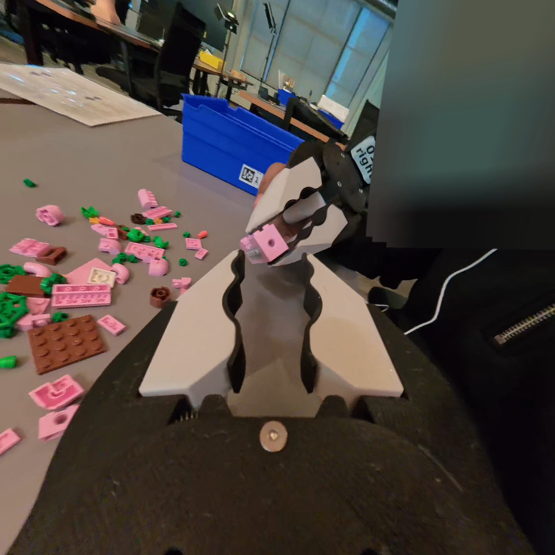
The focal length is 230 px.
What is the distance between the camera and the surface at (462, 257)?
I'd say 232 mm.
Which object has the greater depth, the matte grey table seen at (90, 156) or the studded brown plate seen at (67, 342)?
Looks like the matte grey table.
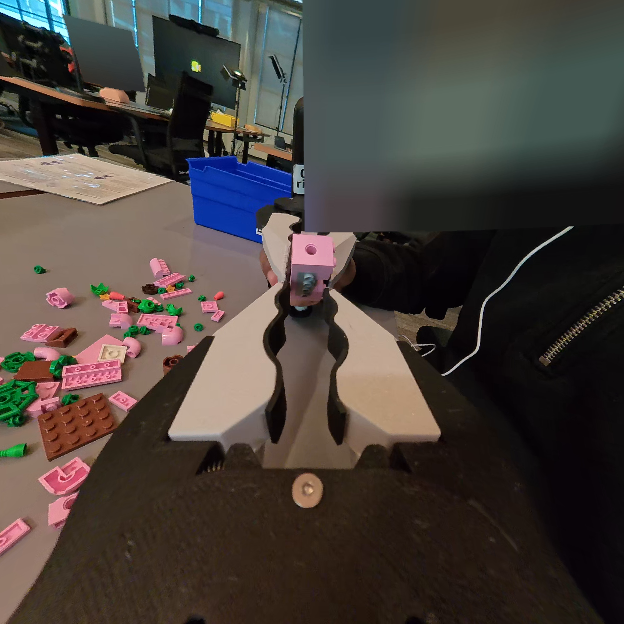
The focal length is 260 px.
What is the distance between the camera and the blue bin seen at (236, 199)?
I'd say 436 mm.
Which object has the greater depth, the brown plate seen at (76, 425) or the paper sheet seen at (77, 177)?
Looks like the paper sheet.
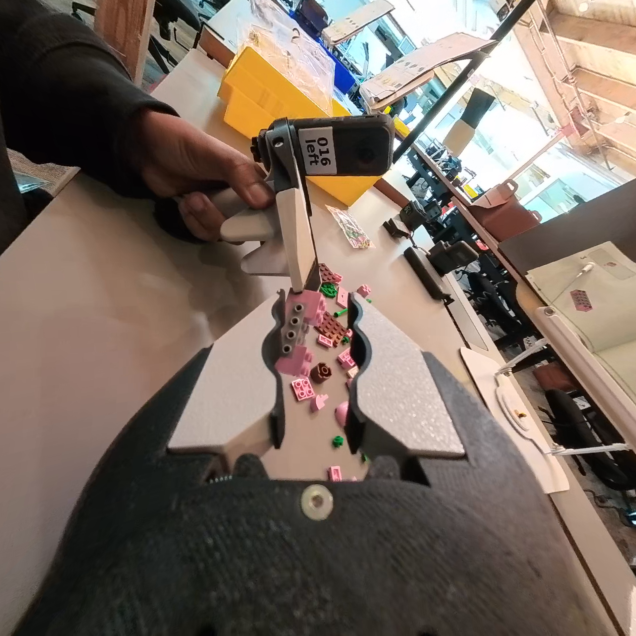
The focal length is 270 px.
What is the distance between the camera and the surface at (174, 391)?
I'd say 77 mm.
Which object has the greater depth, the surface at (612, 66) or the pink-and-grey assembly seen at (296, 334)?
Looks like the surface at (612, 66).
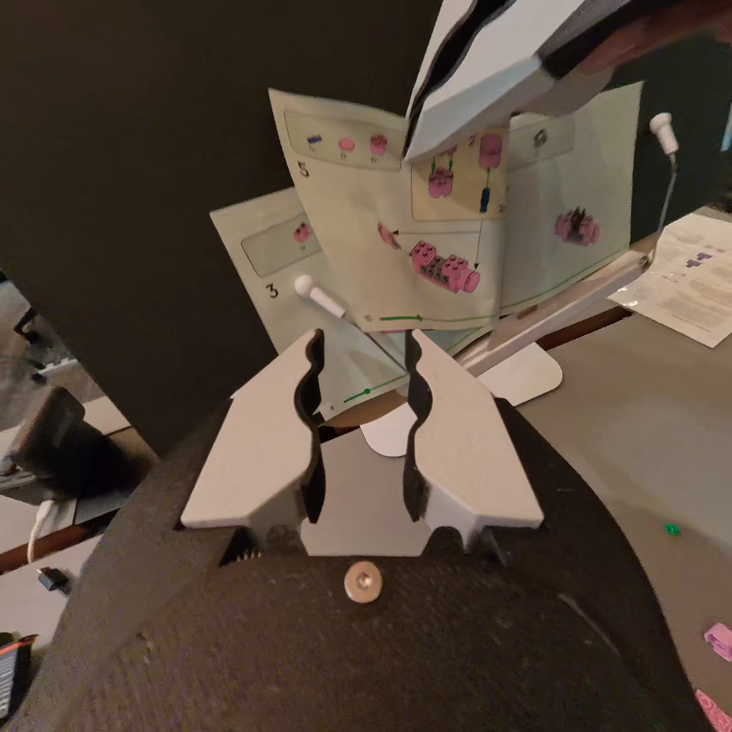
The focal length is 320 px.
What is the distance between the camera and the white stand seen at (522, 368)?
I'd say 348 mm.
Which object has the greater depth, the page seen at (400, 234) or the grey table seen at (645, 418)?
Looks like the grey table.
